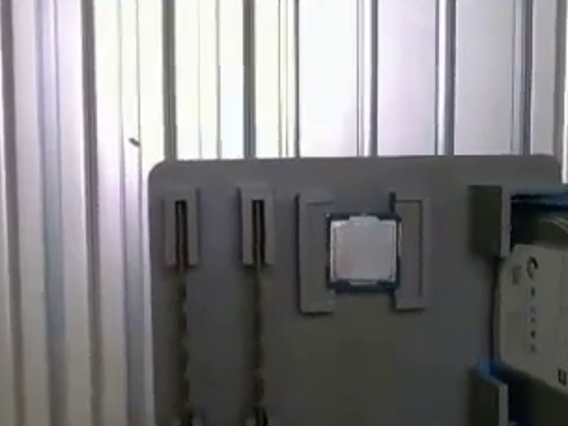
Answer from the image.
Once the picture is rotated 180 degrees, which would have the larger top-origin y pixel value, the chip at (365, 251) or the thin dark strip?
the chip
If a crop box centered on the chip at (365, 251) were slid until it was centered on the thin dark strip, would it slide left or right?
left
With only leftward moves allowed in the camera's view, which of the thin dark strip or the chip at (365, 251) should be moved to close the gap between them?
the chip
